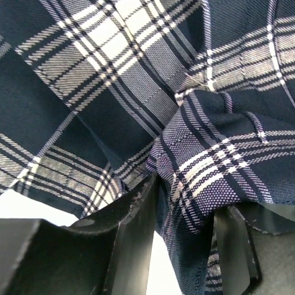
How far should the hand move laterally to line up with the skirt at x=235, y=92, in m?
right 0.04 metres
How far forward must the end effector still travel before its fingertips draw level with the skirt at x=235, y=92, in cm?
5 centimetres
